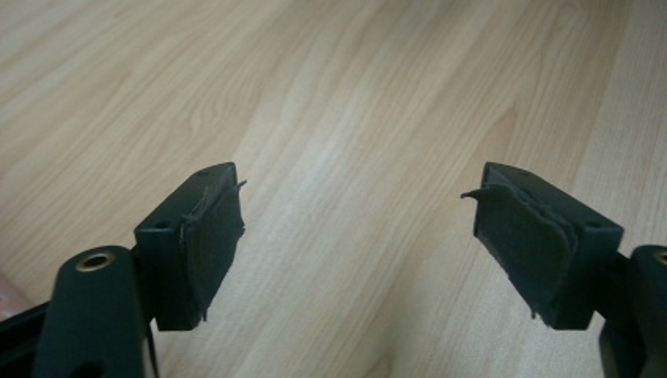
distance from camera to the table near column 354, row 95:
20.0 cm
